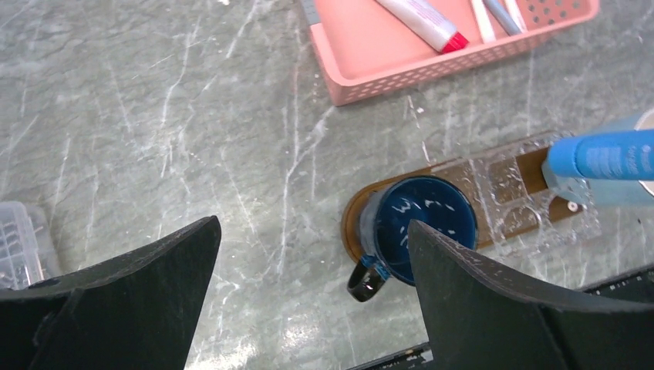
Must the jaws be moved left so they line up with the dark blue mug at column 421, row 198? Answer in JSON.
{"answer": false}

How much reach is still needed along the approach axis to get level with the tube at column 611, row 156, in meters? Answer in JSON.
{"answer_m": 0.056}

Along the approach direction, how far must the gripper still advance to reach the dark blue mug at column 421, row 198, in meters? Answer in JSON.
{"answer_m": 0.109}

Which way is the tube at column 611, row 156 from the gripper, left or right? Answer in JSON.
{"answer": "right"}

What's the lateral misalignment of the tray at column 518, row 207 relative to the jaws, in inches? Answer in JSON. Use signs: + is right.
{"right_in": 6.6}

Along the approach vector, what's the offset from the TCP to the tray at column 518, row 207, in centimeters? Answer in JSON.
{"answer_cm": 8.5}

